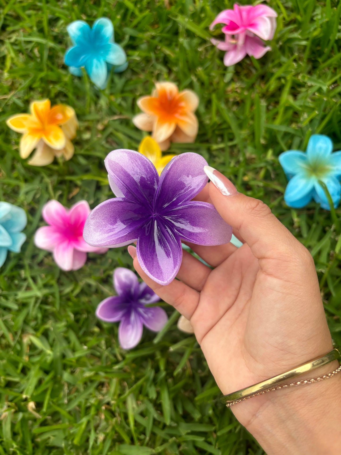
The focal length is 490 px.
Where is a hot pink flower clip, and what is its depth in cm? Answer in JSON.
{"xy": [66, 234], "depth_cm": 50.5}
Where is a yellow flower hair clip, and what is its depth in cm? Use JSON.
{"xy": [45, 131], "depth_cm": 51.4}
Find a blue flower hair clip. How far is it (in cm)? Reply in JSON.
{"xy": [94, 51], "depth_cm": 53.5}
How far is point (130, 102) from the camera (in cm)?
55.0
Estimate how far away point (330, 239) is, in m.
0.500
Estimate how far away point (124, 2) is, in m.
0.552
